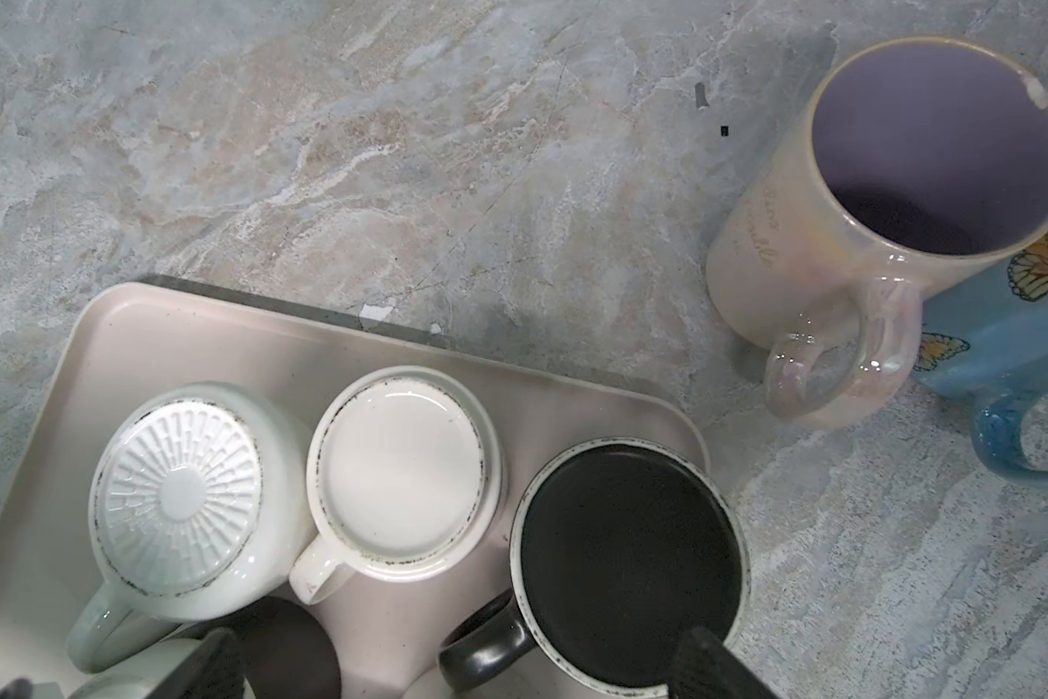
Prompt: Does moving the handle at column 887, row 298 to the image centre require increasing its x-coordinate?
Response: no

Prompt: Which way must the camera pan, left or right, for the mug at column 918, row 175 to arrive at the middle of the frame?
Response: right

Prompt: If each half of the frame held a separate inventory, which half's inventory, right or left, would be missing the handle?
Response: left

